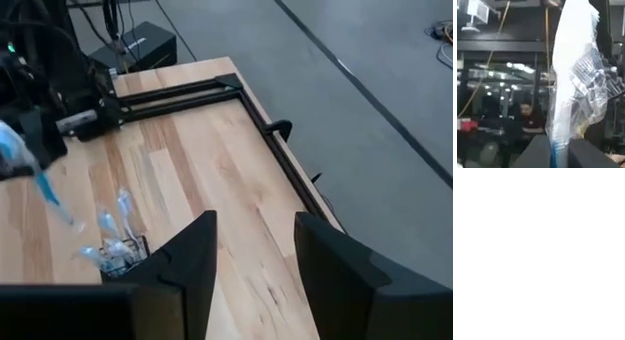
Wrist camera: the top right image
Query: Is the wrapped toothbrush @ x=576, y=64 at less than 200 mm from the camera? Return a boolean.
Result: true
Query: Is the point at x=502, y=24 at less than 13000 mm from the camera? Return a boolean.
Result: true
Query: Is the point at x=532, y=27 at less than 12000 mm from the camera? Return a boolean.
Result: true
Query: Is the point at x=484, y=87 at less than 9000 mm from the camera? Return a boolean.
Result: true
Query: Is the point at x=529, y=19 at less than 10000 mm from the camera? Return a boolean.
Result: true
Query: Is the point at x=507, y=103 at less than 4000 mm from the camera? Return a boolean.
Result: false
